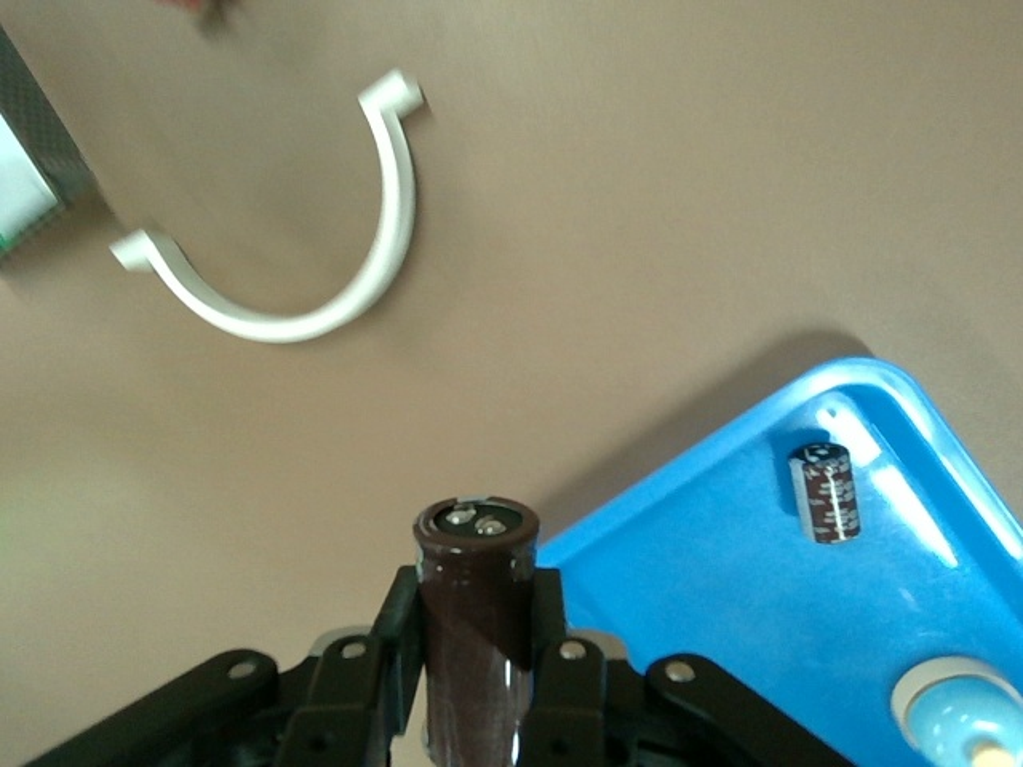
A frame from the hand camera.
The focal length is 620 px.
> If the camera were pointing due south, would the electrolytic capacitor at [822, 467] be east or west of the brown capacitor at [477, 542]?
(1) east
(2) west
(2) west
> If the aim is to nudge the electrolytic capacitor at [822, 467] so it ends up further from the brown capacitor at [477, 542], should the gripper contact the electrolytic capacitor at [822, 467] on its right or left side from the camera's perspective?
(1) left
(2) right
(1) left
